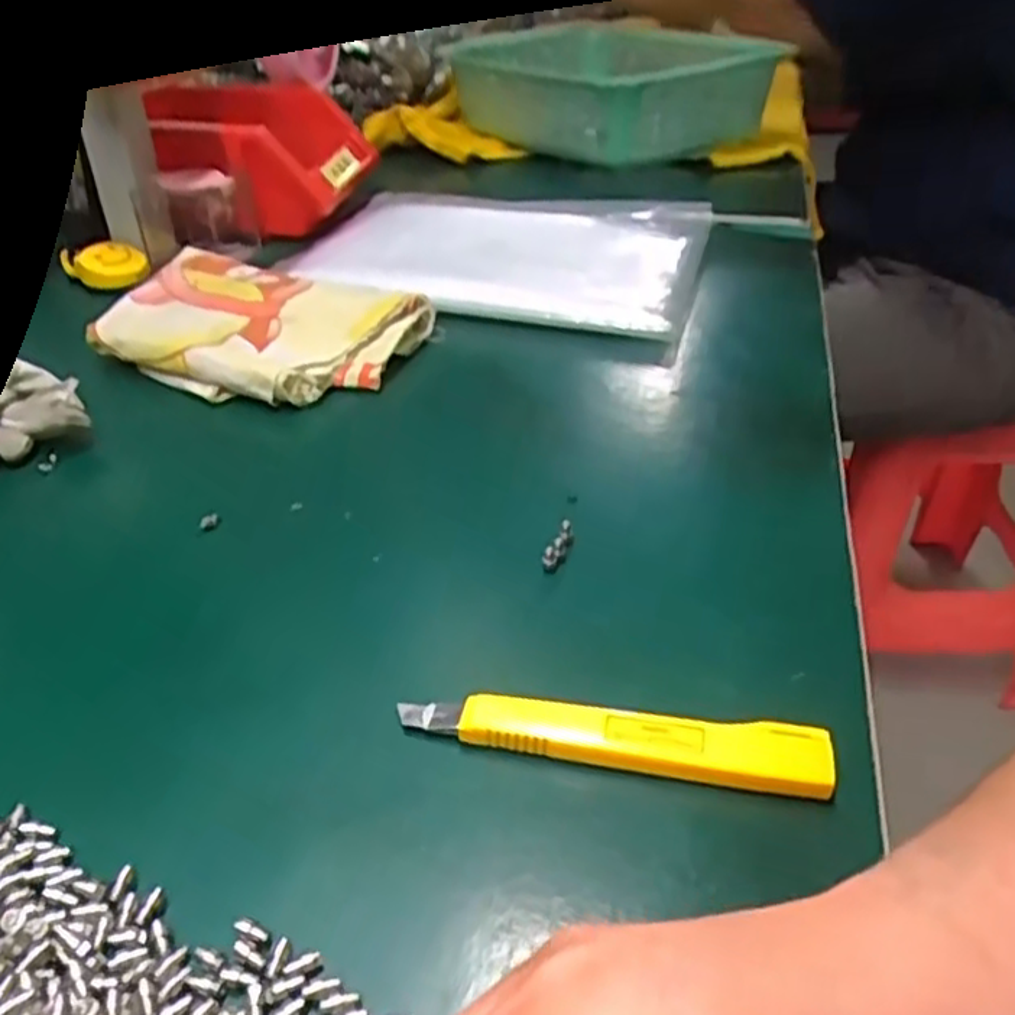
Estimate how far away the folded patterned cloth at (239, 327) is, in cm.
49.6
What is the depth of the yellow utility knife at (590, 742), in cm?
27.7
